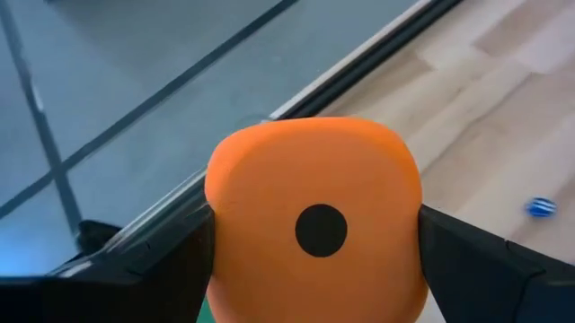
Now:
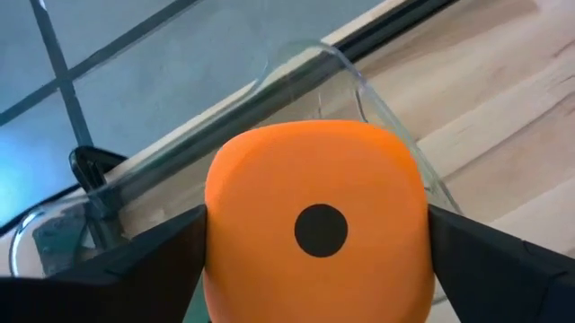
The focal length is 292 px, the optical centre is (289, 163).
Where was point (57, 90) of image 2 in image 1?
[52, 181]
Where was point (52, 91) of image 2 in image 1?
[47, 184]
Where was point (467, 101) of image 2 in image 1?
hidden
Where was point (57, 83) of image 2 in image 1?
[52, 176]
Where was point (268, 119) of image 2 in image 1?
hidden
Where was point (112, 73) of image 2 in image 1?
[105, 159]
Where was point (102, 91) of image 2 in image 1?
[96, 177]
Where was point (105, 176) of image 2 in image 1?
[105, 244]
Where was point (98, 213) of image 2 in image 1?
hidden
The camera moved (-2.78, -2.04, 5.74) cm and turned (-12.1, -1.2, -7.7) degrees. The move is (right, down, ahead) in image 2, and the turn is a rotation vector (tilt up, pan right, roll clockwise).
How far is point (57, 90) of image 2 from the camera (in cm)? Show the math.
In image 1: (52, 181)
Lens distortion: small
Corrected for the turn = (52, 181) rotated by (12.1, 1.2, 7.7) degrees = (61, 87)
Disparity in x = 61 − 57 = 4 px, too small to triangulate
Depth by eye ≈ 142.2 cm
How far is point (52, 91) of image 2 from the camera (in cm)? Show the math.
In image 1: (47, 184)
Lens distortion: small
Corrected for the turn = (47, 184) rotated by (12.1, 1.2, 7.7) degrees = (56, 90)
Disparity in x = 56 − 52 = 4 px, too small to triangulate
Depth by eye ≈ 142.8 cm
